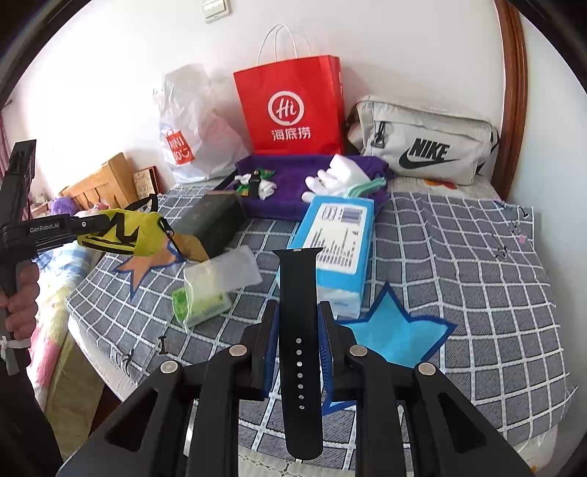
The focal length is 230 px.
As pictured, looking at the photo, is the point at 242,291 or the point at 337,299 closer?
the point at 337,299

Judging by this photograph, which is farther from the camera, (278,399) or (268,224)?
(268,224)

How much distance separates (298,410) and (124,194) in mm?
1124

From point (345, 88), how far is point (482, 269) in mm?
517

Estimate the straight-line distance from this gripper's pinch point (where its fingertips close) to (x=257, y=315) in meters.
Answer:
0.15

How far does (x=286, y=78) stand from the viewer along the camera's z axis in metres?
0.39

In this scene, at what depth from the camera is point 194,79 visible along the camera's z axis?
1.211 feet

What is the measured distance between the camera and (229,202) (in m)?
0.36

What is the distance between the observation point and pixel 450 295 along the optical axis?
9.01 inches

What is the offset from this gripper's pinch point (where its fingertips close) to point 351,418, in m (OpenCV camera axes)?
(0.048, 0.119, 0.033)

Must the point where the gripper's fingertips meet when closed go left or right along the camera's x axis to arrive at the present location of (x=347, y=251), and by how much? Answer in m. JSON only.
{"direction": "right", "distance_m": 0.052}

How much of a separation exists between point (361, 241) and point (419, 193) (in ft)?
0.82

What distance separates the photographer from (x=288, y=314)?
11.1 cm

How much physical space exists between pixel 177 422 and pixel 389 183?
50.2 centimetres

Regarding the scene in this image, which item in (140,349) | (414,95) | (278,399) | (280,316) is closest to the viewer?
(280,316)

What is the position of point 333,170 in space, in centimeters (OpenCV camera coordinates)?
(7.0, -15.9, 42.8)

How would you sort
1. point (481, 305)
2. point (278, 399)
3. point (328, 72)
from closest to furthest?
point (278, 399) < point (481, 305) < point (328, 72)

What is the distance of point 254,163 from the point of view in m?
0.55

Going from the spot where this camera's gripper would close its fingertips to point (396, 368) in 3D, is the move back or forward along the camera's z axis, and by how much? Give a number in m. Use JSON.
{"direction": "back", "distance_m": 0.062}

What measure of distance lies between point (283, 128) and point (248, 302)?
1.337ft

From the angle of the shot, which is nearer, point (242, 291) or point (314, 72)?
point (242, 291)

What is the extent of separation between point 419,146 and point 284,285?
0.45m

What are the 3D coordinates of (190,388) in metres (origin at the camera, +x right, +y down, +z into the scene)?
(-0.037, 0.047, 0.060)

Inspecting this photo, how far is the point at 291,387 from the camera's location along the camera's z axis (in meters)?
0.09

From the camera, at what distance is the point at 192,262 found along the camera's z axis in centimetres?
35.2

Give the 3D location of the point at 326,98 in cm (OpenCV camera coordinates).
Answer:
(6.0, -32.5, 40.3)

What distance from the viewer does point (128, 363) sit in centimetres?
21.8
